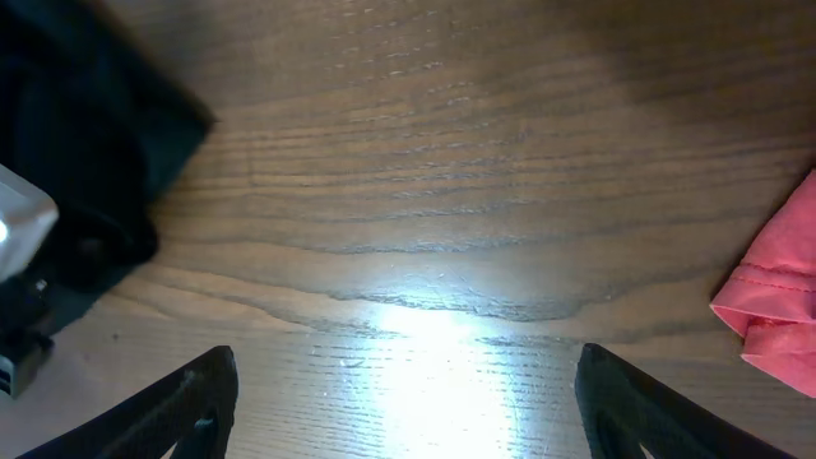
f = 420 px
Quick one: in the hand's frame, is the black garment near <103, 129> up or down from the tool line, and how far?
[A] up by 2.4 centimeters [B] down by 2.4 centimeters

A

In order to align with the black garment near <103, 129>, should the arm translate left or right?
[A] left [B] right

A

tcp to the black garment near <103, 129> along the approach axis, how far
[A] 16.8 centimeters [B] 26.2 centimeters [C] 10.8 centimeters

A

